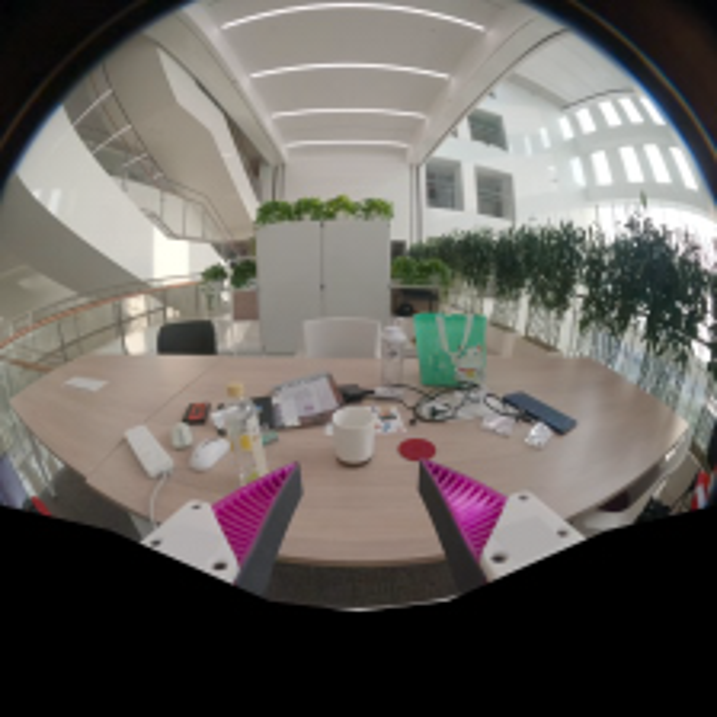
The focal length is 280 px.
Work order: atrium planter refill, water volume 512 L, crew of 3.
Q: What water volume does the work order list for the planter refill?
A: The work order lists a water volume of 512 L.
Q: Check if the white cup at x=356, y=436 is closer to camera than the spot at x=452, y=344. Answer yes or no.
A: yes
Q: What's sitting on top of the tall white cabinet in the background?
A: Leafy green plants
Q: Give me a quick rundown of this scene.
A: A gripper with two magenta ribbed fingers faces a cluttered wooden table in a bright, modern indoor space. The table holds a cup, bottles, a mouse, cables and a bag, among other small items. Behind it are chairs, a white cabinet, lots of greenery and a high ceiling with strip lights.
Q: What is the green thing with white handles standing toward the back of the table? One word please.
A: Bag
